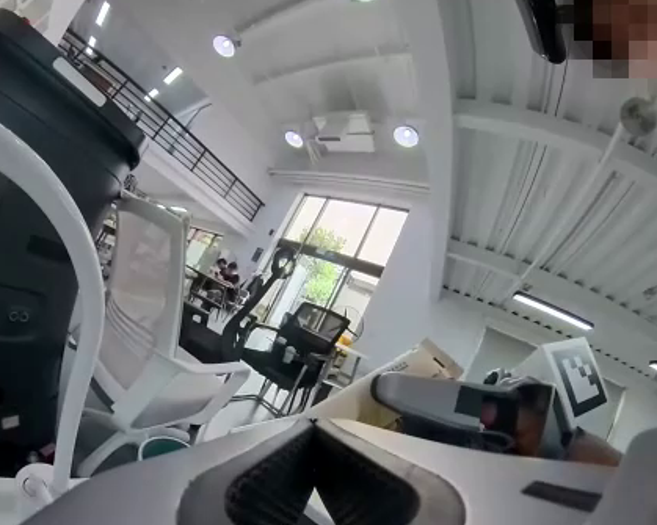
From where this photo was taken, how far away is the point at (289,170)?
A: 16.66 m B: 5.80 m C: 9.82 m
B: 5.80 m
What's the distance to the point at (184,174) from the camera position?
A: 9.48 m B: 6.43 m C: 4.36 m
C: 4.36 m
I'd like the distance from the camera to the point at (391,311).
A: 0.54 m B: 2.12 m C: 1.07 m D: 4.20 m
D: 4.20 m
